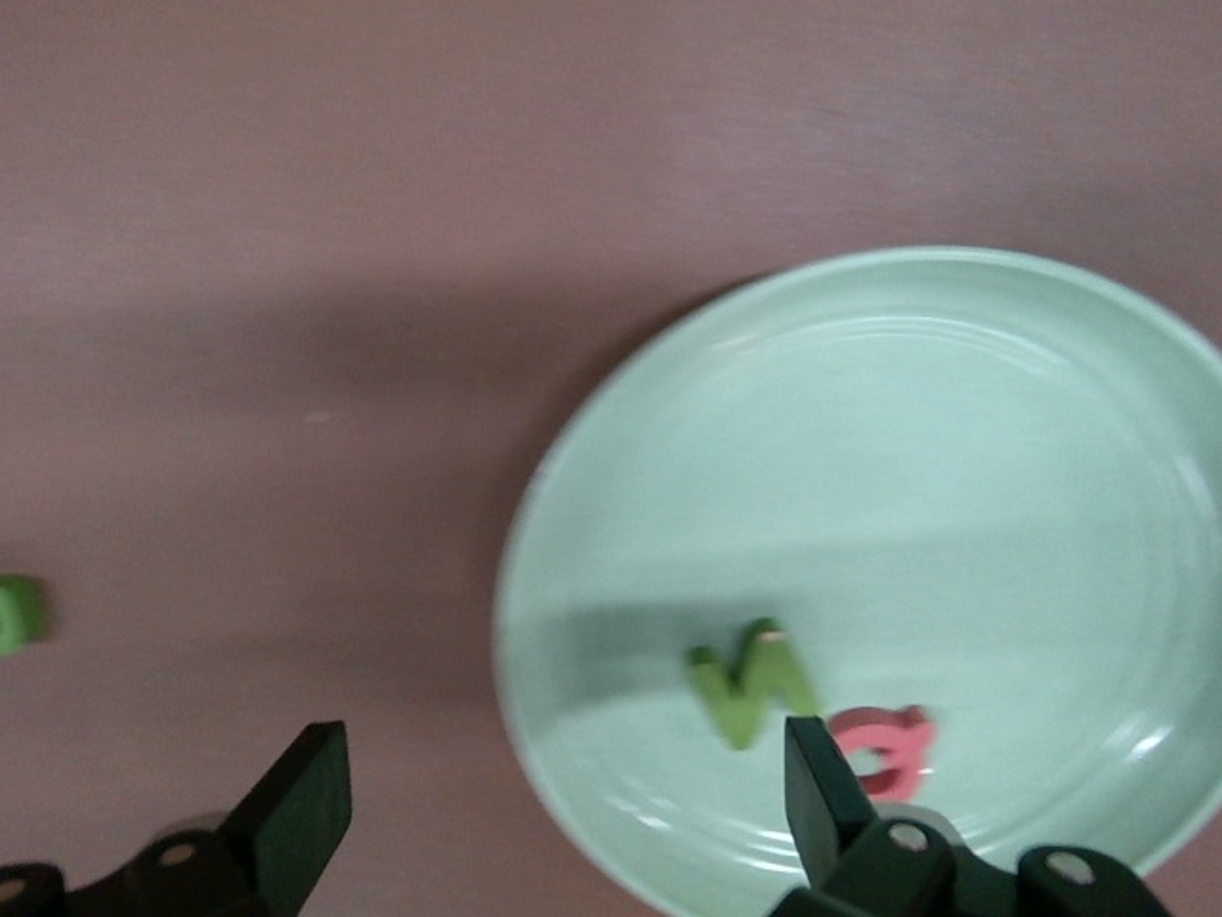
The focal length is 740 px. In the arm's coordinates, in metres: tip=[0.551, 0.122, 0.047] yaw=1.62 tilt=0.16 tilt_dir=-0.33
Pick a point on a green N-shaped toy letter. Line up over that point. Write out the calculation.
Green N-shaped toy letter: pixel (736, 696)
Spot straight below the gripper: (583, 641)
Offset right in the picture ≈ 0.042 m
Offset up in the picture ≈ -0.018 m
Picture right, in the arm's axes = (cos(yaw), sin(yaw)) = (cos(1.62), sin(1.62)) = (-0.049, 0.999)
Picture up, in the arm's axes = (-sin(yaw), cos(yaw)) = (-0.999, -0.049)
Move = offset right · picture right + offset up · picture up = 0.042 · (-0.049, 0.999) + (-0.018) · (-0.999, -0.049) = (0.016, 0.043) m
New position = tip + move = (0.551, 0.122) + (0.016, 0.043) = (0.567, 0.165) m
Length of the move = √(0.016² + 0.043²) = 0.046 m
Lined up to begin with (within 0.02 m)? 0.046 ≥ 0.02, so no
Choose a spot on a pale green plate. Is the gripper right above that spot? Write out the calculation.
Pale green plate: pixel (940, 459)
Spot straight below the gripper: (583, 641)
Offset right in the picture ≈ 0.094 m
Offset up in the picture ≈ 0.049 m
Picture right, in the arm's axes = (cos(yaw), sin(yaw)) = (cos(1.62), sin(1.62)) = (-0.049, 0.999)
Picture up, in the arm's axes = (-sin(yaw), cos(yaw)) = (-0.999, -0.049)
Move = offset right · picture right + offset up · picture up = 0.094 · (-0.049, 0.999) + 0.049 · (-0.999, -0.049) = (-0.054, 0.092) m
New position = tip + move = (0.551, 0.122) + (-0.054, 0.092) = (0.497, 0.214) m
Length of the move = √((-0.054)² + 0.092²) = 0.107 m
Lined up (within 0.02 m)? 0.107 ≥ 0.02, so no
